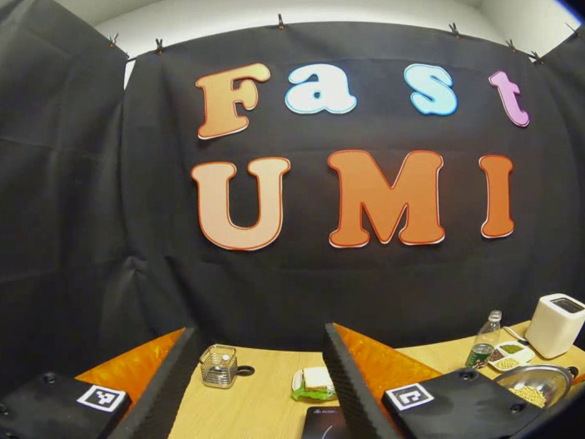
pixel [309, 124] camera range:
31.4 in.
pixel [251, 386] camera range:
22.5 in.
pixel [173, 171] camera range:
33.7 in.
